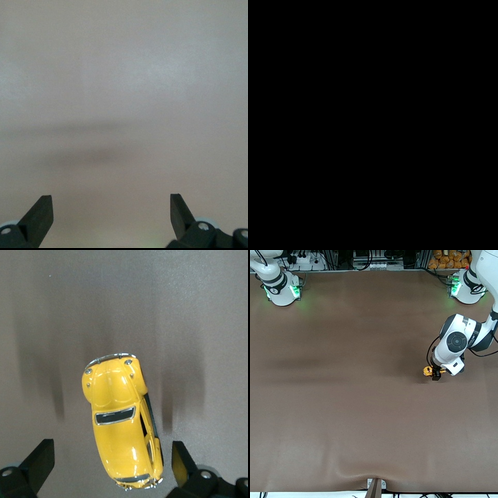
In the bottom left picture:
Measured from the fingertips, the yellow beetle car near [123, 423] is 42 mm away.
